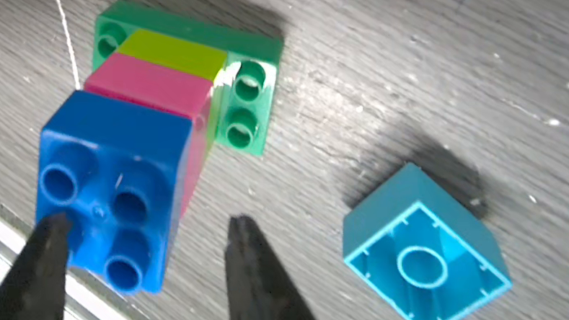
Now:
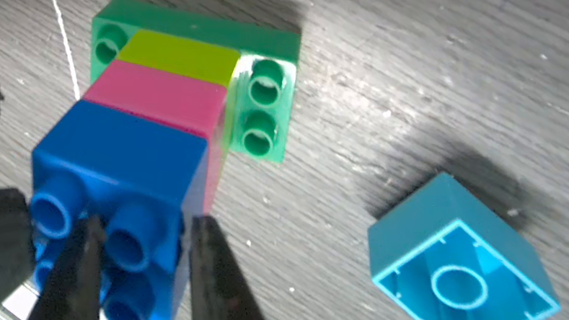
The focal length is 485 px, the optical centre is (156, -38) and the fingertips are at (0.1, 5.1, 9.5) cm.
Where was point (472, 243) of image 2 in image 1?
[432, 224]
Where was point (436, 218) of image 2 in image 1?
[400, 201]
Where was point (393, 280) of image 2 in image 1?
[363, 261]
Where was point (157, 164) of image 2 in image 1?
[152, 139]
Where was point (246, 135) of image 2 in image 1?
[229, 128]
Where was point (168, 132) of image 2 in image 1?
[160, 115]
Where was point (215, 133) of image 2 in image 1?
[201, 122]
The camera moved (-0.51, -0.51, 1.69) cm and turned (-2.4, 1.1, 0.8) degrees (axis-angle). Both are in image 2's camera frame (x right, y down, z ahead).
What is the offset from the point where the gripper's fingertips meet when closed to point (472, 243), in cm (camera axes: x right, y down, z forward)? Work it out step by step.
Match in image 1: (432, 224)
Lens distortion: small
Corrected for the turn = (432, 224) rotated by (2.4, -1.1, -0.8) degrees = (418, 192)
Disparity in x = 418 - 472 = -54 px
Pixels from centre = 418 - 156 = 262 px
Depth = (focal length · move right - pixels from centre · move ahead) / disparity = (485 · (-0.51) - 262 · 1.69) / (-54) = (-247.35 - 442.78) / (-54) = -690.13 / (-54) = 12.8 cm
Right of the camera ≈ 8.4 cm
Down from the camera ≈ 6.9 cm
Offset = (right, down, depth) - fingertips = (8.4, 6.9, 12.8) - (0.1, 5.1, 9.5) = (8.3, 1.8, 3.3) cm
Is that point where the fingertips would close? no
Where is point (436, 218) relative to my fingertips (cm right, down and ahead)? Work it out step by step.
Match in image 1: (400, 201)
Lens distortion: small
Corrected for the turn = (400, 201) rotated by (2.4, -1.1, -0.8) degrees = (387, 171)
Disparity in x = 387 - 436 = -49 px
Pixels from centre = 387 - 156 = 231 px
Depth = (focal length · move right - pixels from centre · move ahead) / disparity = (485 · (-0.51) - 231 · 1.69) / (-49) = (-247.35 - 390.39) / (-49) = -637.74 / (-49) = 13.0 cm
Right of the camera ≈ 7.6 cm
Down from the camera ≈ 6.4 cm
Offset = (right, down, depth) - fingertips = (7.6, 6.4, 13.0) - (0.1, 5.1, 9.5) = (7.5, 1.3, 3.5) cm
Is that point where the fingertips would close? no
